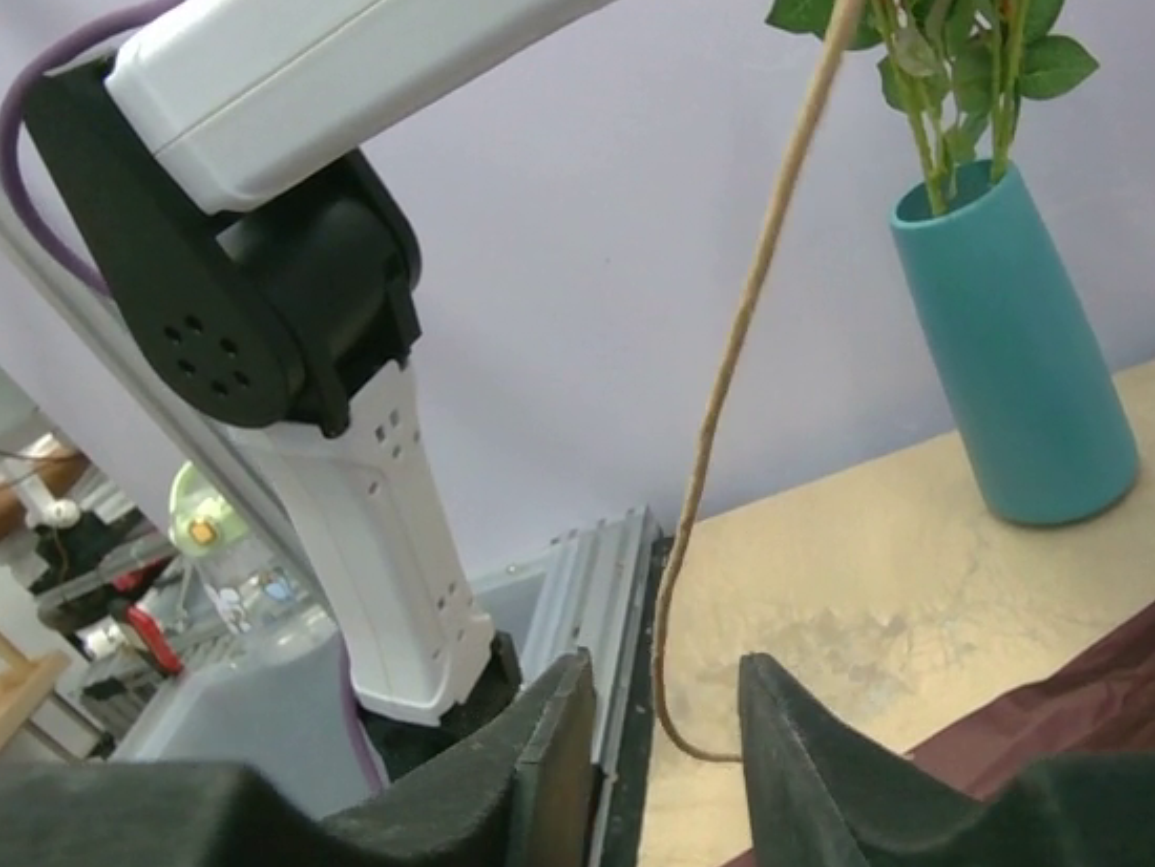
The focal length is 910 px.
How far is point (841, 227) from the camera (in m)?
0.66
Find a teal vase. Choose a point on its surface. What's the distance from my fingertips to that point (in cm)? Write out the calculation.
Where the fingertips would meet: at (665, 667), depth ≈ 14.6 cm
Teal vase: at (1000, 311), depth ≈ 49.3 cm
Forward = object depth − fingertip depth = 49.3 − 14.6 = 34.7 cm
Right of the fingertips ≈ 17.6 cm
Down from the fingertips ≈ -10.7 cm
Distance = √(forward² + right² + down²) = √(34.7² + 17.6² + (-10.7)²) = 40.4 cm
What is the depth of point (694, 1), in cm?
58.5
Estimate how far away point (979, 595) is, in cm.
55.2
